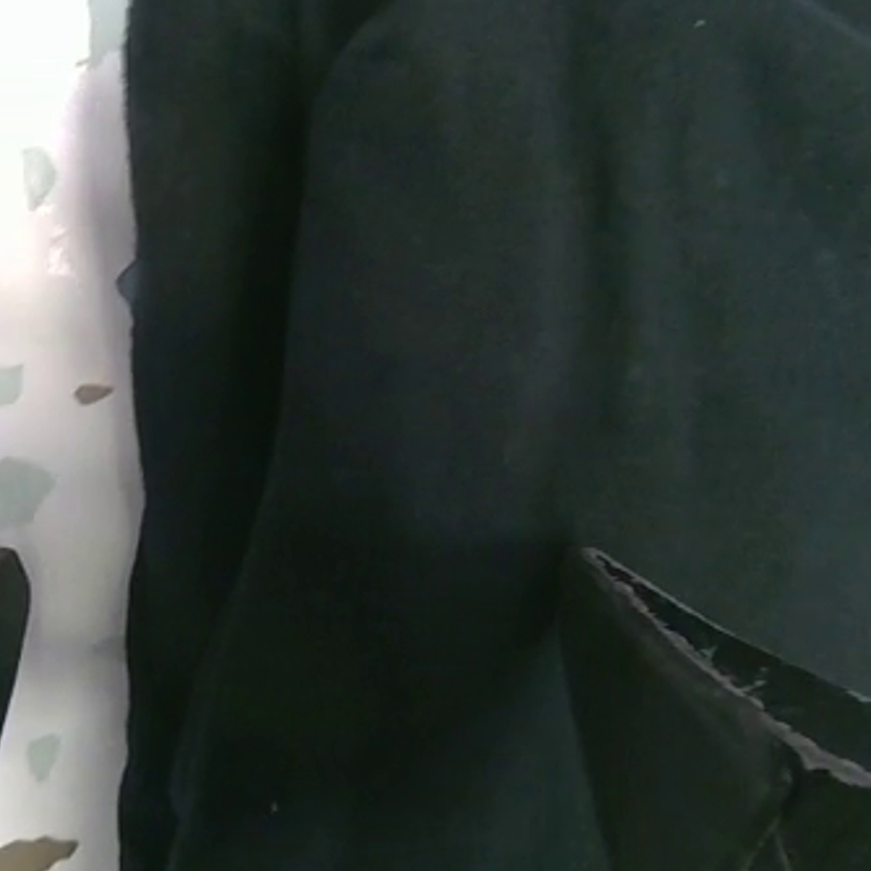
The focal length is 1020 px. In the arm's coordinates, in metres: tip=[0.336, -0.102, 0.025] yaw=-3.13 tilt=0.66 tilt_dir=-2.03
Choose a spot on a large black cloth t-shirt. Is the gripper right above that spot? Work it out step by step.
Large black cloth t-shirt: pixel (572, 217)
Going straight down, the gripper lands at: (286, 569)
Gap right in the picture ≈ 0.038 m
Gap up in the picture ≈ 0.052 m
Picture right, in the arm's axes = (cos(yaw), sin(yaw)) = (cos(-3.13), sin(-3.13)) = (-1.000, -0.012)
Picture up, in the arm's axes = (-sin(yaw), cos(yaw)) = (0.012, -1.000)
Move = gap right * picture right + gap up * picture up = 0.038 * (-1.000, -0.012) + 0.052 * (0.012, -1.000) = (-0.037, -0.052) m
New position = tip + move = (0.336, -0.102) + (-0.037, -0.052) = (0.299, -0.154) m
Distance to move = sqrt((-0.037)^2 + (-0.052)^2) = 0.064 m
Lined up (within 0.02 m)? 0.064 >= 0.02, so no
